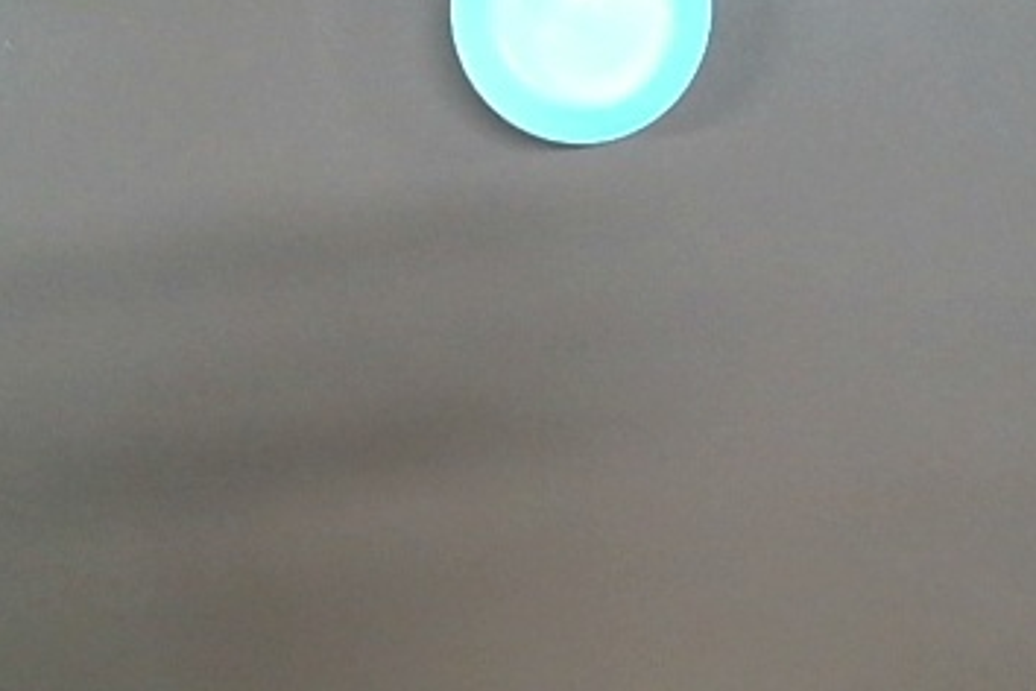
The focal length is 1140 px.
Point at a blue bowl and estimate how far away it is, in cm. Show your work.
Pixel: (583, 10)
Opposite edges: (449, 8), (712, 8)
Size in the image = 712 − 449 = 263 px
Physical size ≈ 12.5 cm
Distance = focal length × physical size / size in the image = 1140 × 12.5 / 263 = 54.2 cm
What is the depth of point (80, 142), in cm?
58.1
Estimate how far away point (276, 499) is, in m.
0.633
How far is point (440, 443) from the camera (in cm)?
62.2
